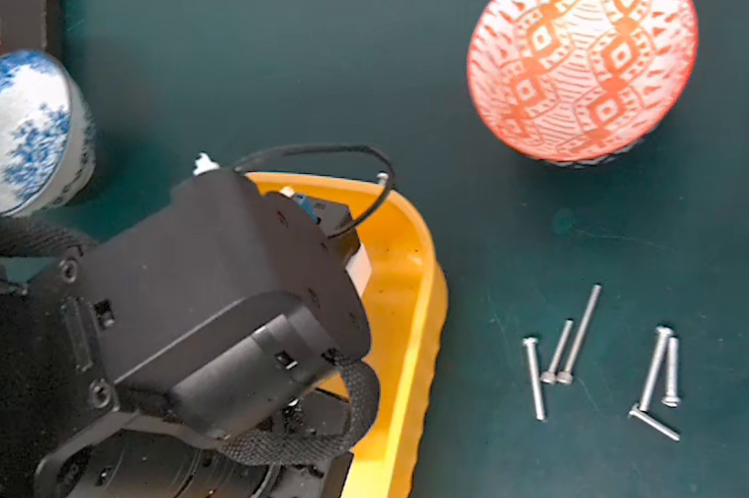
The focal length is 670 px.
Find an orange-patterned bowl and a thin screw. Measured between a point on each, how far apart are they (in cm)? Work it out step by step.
Orange-patterned bowl: pixel (586, 33), depth ≈ 39.0 cm
Thin screw: pixel (566, 374), depth ≈ 36.6 cm
Offset in the image plane ≈ 18.6 cm
Depth offset = 39.0 - 36.6 = 2.4 cm
Total distance = √(offset in the image plane² + depth offset²) = √(18.6² + 2.4²) = 18.8 cm
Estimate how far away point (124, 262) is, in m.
0.189
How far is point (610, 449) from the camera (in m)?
0.355
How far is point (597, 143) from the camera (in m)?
0.374
